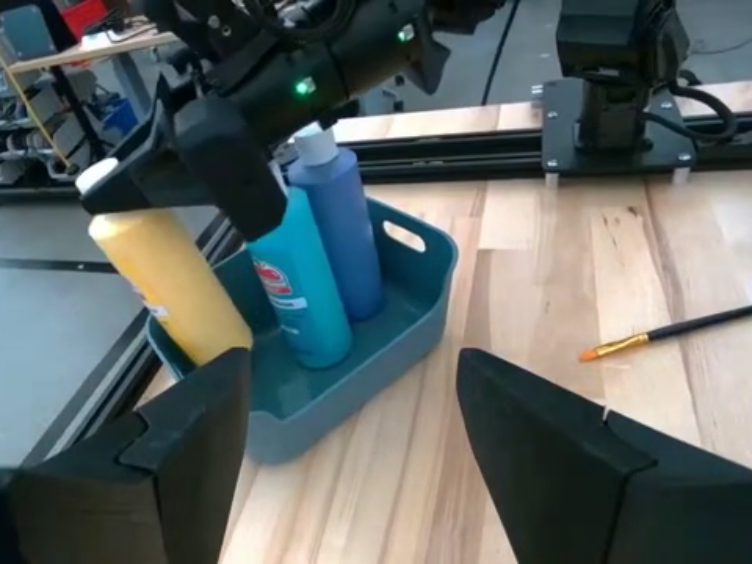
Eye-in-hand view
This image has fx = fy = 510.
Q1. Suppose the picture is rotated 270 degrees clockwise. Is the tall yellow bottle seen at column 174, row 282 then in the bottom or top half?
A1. Bottom.

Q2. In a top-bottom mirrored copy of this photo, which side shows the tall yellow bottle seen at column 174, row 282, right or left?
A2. Left.

